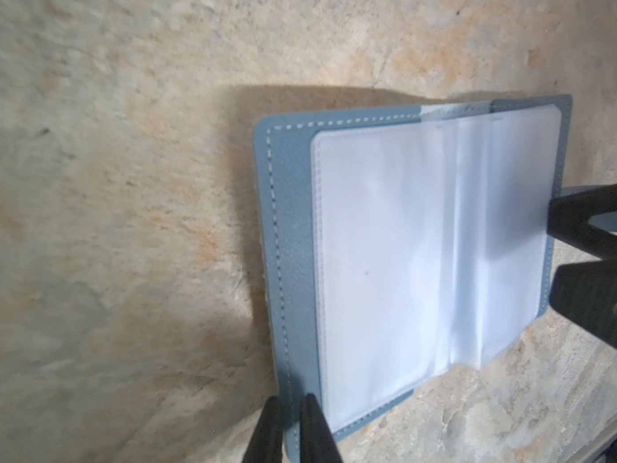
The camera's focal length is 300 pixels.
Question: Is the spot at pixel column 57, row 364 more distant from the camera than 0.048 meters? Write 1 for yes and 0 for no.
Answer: 1

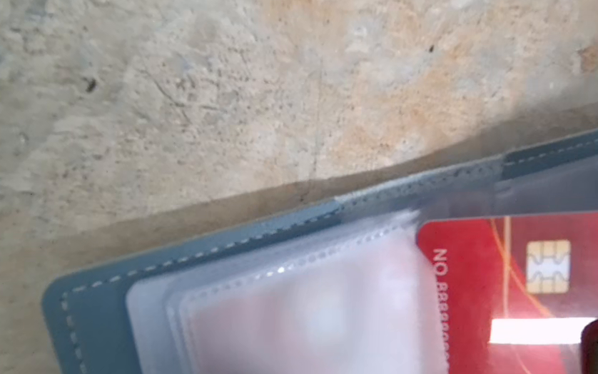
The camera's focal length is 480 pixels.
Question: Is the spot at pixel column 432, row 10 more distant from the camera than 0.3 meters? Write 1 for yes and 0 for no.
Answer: 0

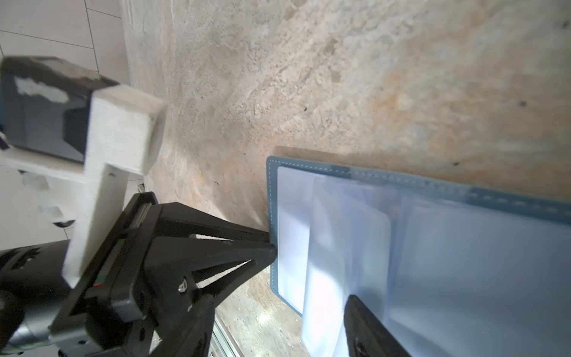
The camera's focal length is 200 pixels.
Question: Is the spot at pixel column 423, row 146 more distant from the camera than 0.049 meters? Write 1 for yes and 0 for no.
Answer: 1

